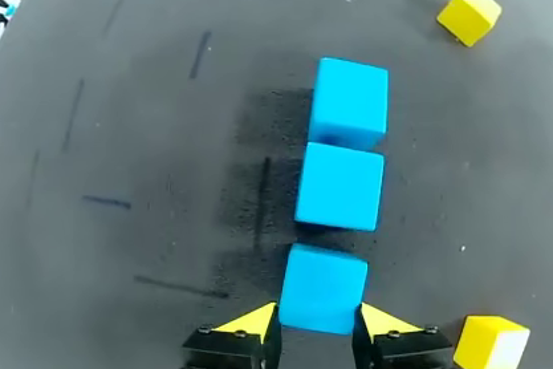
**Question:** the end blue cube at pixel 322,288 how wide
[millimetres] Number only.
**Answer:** 32

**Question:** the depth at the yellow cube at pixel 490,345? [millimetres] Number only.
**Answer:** 110

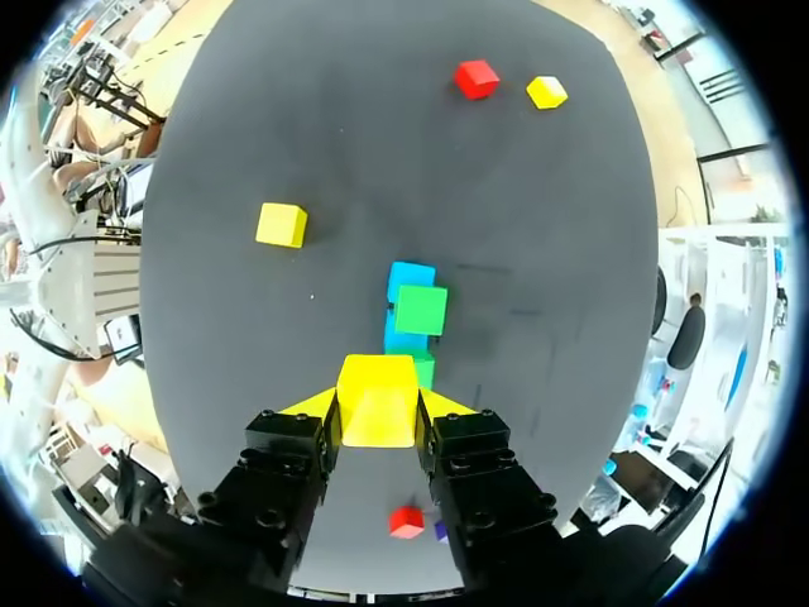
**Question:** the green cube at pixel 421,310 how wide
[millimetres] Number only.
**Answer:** 32

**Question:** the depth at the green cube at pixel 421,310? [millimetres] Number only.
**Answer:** 165

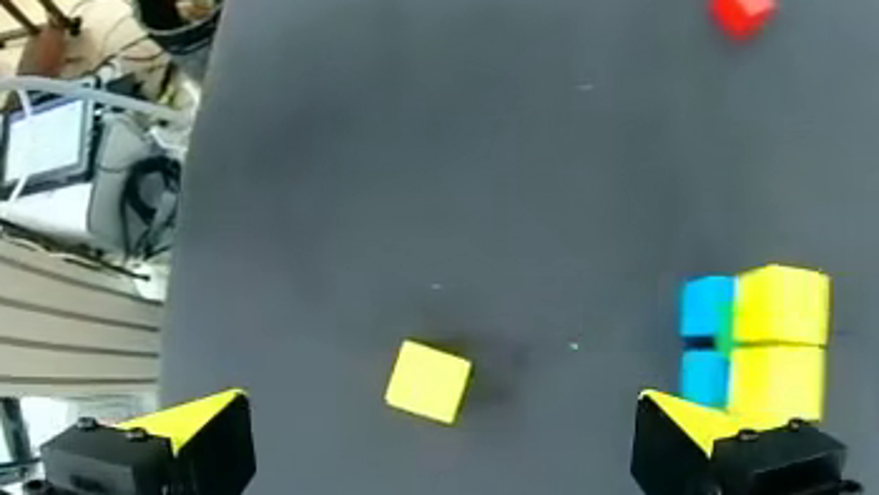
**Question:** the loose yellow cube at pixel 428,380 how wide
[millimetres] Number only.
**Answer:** 33

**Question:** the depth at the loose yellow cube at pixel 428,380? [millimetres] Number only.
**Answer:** 230

